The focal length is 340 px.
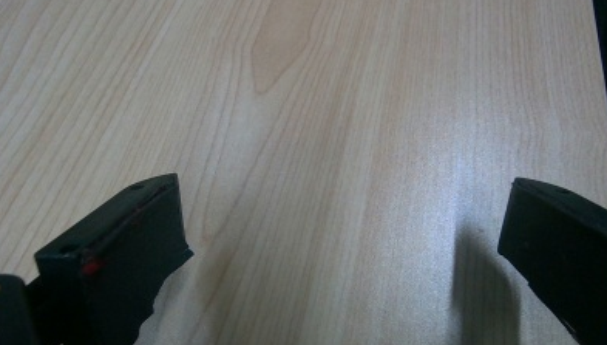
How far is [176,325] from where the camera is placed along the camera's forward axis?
3.85 inches

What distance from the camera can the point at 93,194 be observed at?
11.9 centimetres

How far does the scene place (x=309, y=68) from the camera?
13.7 centimetres

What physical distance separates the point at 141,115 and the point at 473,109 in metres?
0.127

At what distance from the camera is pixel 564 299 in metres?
0.070

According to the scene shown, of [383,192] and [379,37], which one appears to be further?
[379,37]

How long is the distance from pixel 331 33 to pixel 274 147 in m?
0.060

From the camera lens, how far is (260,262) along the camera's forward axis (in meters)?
0.104

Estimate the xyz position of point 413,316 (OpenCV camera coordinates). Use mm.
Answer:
(31, 41, 94)

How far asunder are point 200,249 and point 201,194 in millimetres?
19

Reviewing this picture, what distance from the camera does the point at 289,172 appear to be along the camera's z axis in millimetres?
117

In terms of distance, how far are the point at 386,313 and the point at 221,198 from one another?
0.209 feet

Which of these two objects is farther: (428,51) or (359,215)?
(428,51)

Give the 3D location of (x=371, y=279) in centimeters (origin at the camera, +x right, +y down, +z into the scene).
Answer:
(2.0, 3.2, 10.0)

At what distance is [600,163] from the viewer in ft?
0.364

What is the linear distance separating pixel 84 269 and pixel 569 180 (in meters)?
0.136

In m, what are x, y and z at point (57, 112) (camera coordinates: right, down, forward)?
(-0.099, -0.024, 0.136)

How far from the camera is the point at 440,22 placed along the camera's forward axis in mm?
144

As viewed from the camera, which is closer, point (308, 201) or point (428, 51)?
point (308, 201)

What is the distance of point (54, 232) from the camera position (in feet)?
0.372

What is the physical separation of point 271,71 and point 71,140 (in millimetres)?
81
